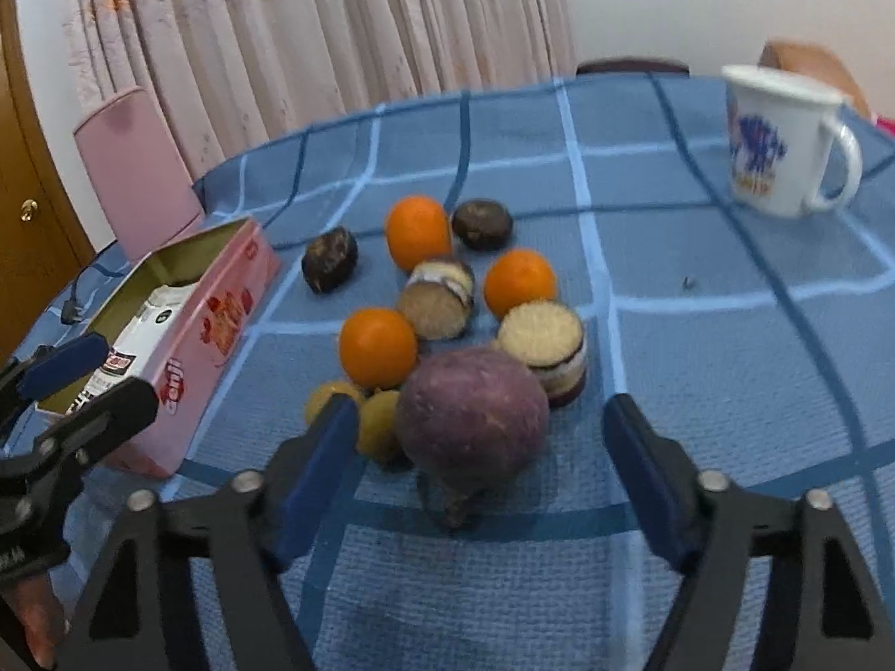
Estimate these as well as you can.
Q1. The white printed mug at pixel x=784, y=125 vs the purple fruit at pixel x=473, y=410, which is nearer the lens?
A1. The purple fruit is closer to the camera.

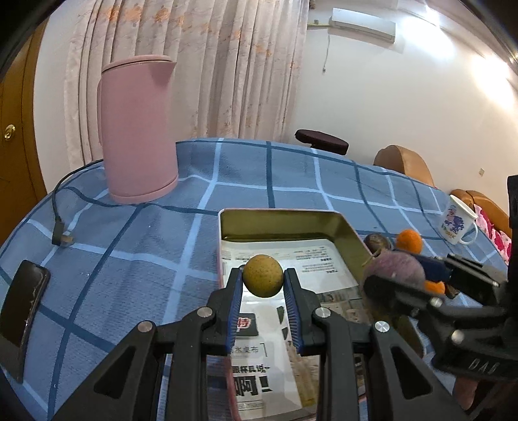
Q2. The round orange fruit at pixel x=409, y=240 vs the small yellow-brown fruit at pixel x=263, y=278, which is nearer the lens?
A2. The small yellow-brown fruit is closer to the camera.

